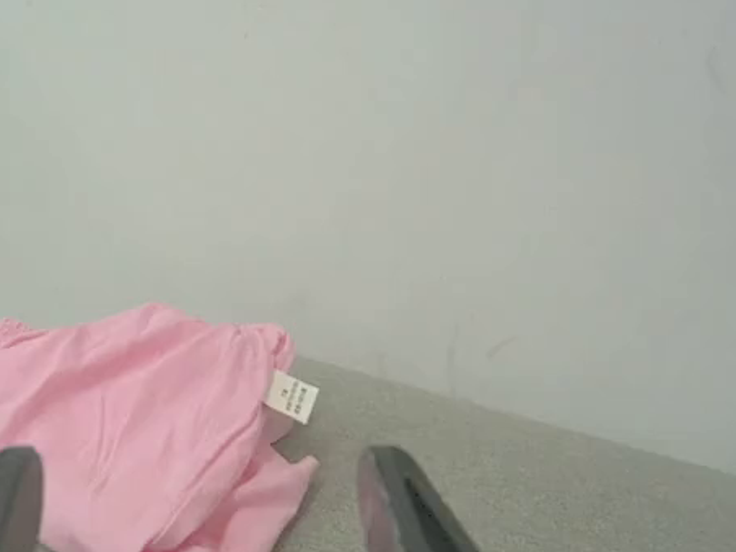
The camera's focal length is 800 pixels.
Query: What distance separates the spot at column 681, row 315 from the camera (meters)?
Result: about 0.672m
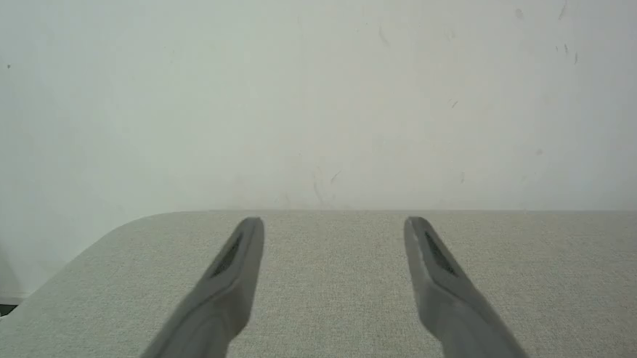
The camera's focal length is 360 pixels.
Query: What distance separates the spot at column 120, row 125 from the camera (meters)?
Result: about 0.680m
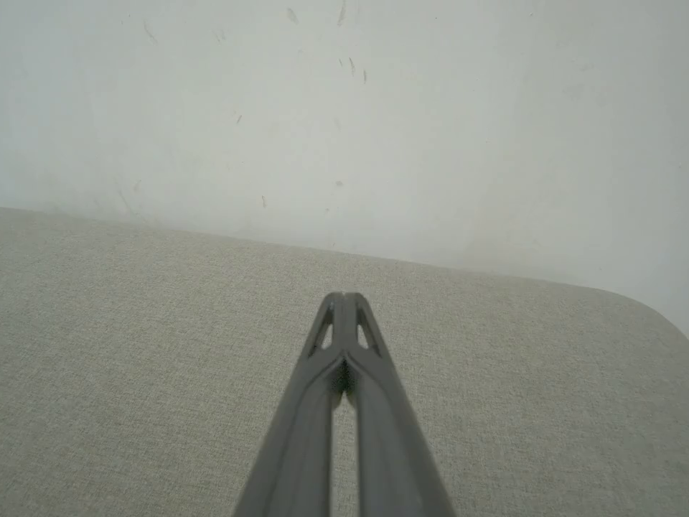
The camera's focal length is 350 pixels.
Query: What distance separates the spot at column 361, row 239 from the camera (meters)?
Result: about 0.597m
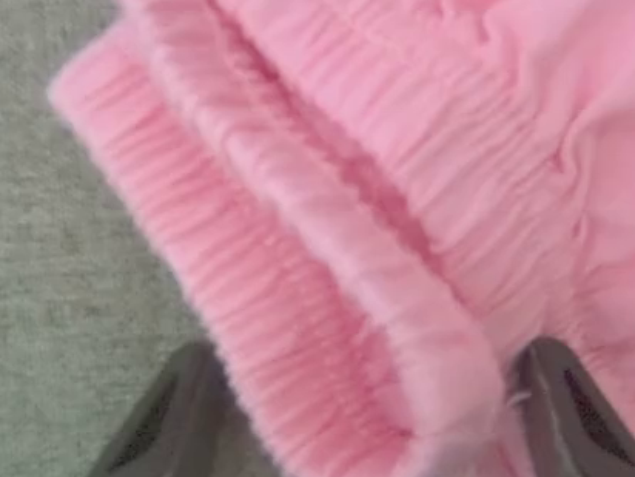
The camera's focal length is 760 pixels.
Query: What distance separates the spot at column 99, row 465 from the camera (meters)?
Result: about 0.082m
